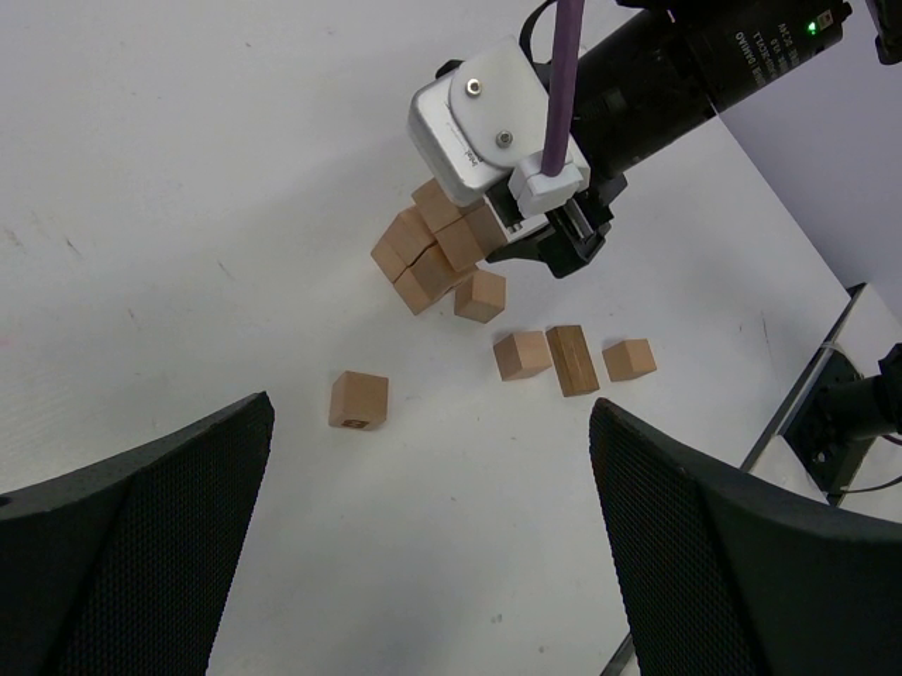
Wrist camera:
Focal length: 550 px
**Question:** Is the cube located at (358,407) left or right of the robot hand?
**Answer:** left

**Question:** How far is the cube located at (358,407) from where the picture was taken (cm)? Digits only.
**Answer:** 34.8

